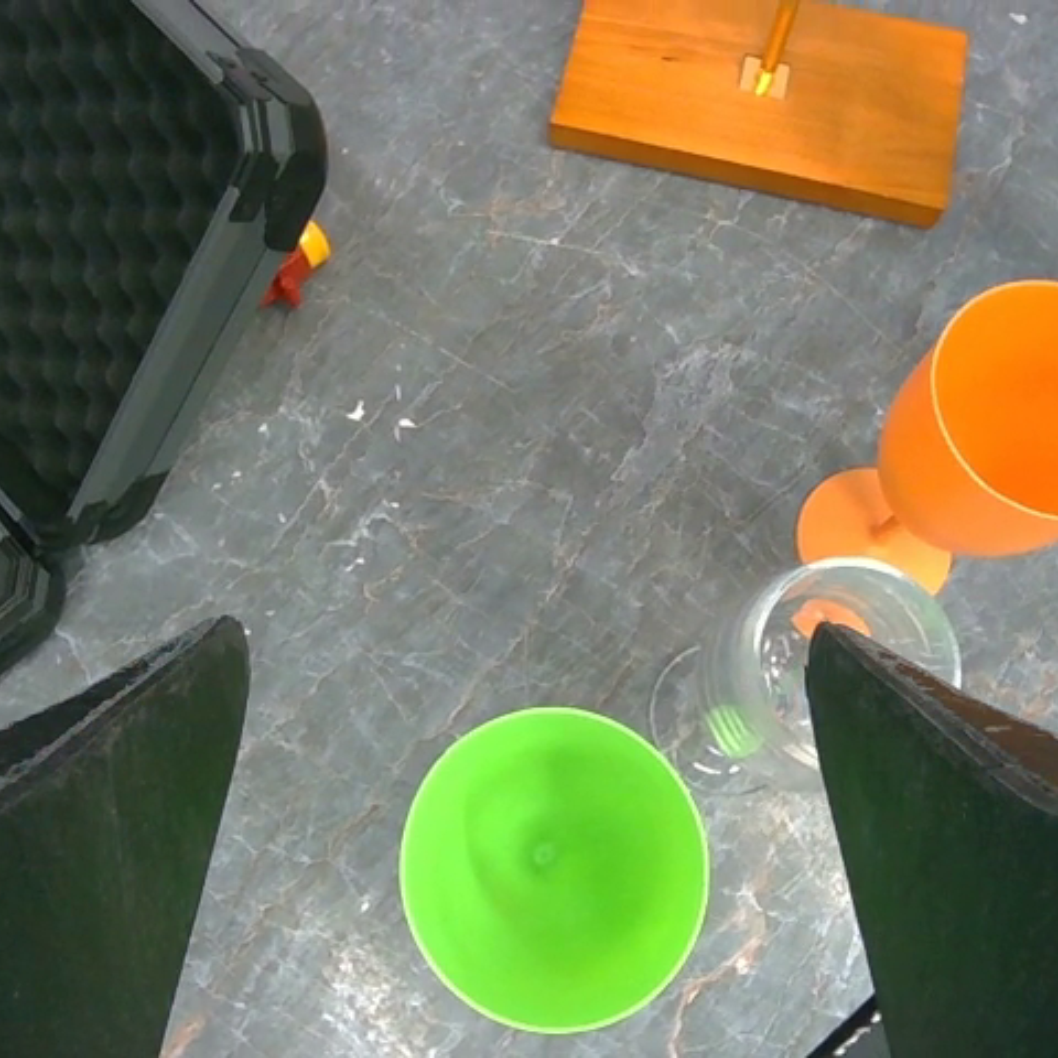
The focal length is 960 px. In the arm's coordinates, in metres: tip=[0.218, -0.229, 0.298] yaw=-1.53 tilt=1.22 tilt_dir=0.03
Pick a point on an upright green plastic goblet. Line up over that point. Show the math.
Upright green plastic goblet: at (554, 865)
Going straight down, the gripper lands at: (530, 758)
Gap right in the picture ≈ 0.009 m
Gap up in the picture ≈ -0.031 m
Picture right, in the arm's axes = (cos(yaw), sin(yaw)) = (cos(-1.53), sin(-1.53)) = (0.041, -0.999)
Picture up, in the arm's axes = (-sin(yaw), cos(yaw)) = (0.999, 0.041)
Move = gap right · picture right + gap up · picture up = 0.009 · (0.041, -0.999) + (-0.031) · (0.999, 0.041) = (-0.031, -0.010) m
Goal = tip + move = (0.218, -0.229) + (-0.031, -0.010) = (0.187, -0.239) m
Distance to move = √((-0.031)² + (-0.010)²) = 0.033 m
Already lined up (within 0.02 m)? 0.033 ≥ 0.02, so no
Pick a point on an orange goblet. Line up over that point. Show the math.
Orange goblet: at (1039, 419)
Going straight down, the gripper lands at: (530, 758)
Gap right in the picture ≈ 0.187 m
Gap up in the picture ≈ 0.120 m
Picture right, in the arm's axes = (cos(yaw), sin(yaw)) = (cos(-1.53), sin(-1.53)) = (0.041, -0.999)
Picture up, in the arm's axes = (-sin(yaw), cos(yaw)) = (0.999, 0.041)
Move = gap right · picture right + gap up · picture up = 0.187 · (0.041, -0.999) + 0.120 · (0.999, 0.041) = (0.128, -0.182) m
Goal = tip + move = (0.218, -0.229) + (0.128, -0.182) = (0.346, -0.411) m
Distance to move = √(0.128² + (-0.182)²) = 0.223 m
Already lined up (within 0.02 m)? 0.223 ≥ 0.02, so no
